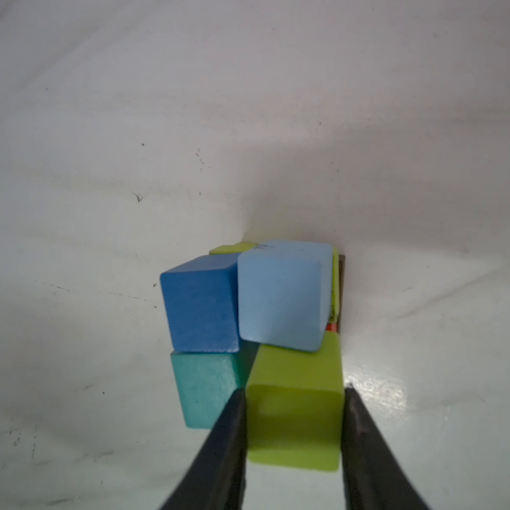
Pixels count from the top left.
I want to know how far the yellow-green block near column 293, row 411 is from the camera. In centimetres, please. 8.5 centimetres.
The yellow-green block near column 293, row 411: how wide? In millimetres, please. 29 millimetres.
